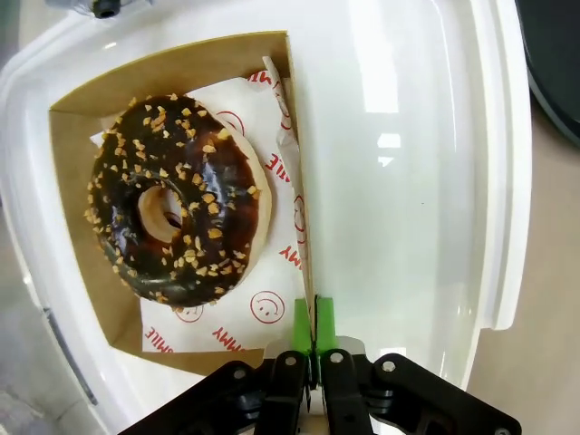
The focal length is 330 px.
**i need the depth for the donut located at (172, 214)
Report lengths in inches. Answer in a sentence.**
The distance from the camera to the donut located at (172, 214) is 5.6 inches.

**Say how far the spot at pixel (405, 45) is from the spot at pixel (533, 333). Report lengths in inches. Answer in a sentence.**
Going straight from the spot at pixel (405, 45) to the spot at pixel (533, 333) covers 6.7 inches.

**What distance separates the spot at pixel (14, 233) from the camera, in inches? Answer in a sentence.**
In this image, the depth of the spot at pixel (14, 233) is roughly 7.1 inches.

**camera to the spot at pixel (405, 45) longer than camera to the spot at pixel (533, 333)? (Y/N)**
N

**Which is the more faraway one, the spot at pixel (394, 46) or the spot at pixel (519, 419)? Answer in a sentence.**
Of the spot at pixel (394, 46) and the spot at pixel (519, 419), the one sitting further away is the spot at pixel (519, 419).

